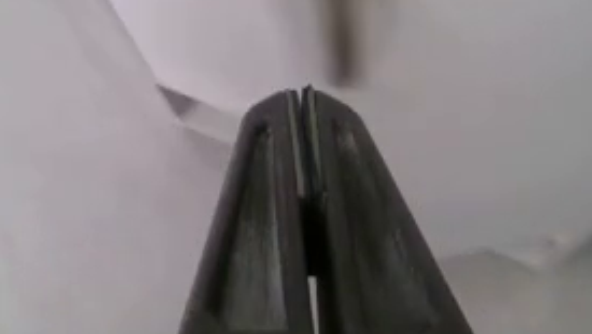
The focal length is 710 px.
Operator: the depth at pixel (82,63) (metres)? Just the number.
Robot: 1.182
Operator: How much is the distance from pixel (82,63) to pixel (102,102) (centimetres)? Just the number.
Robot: 8.9
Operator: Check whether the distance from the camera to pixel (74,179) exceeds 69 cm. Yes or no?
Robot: Yes
